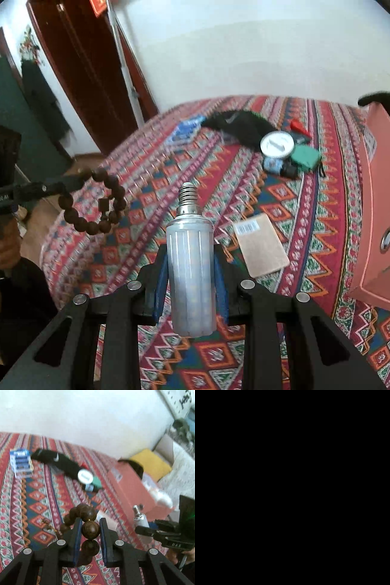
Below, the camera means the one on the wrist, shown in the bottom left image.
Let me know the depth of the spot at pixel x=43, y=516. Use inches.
It's about 9.2 inches away.
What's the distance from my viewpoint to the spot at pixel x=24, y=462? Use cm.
It's roughly 31.0 centimetres from the lens.
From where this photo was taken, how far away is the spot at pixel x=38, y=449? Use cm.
Estimated at 38.5 centimetres.
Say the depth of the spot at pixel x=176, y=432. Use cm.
Its depth is about 86.7 centimetres.
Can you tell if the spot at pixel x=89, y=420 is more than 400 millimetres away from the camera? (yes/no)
Yes.
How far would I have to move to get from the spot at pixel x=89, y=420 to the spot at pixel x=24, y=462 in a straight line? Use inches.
It's about 21.1 inches.
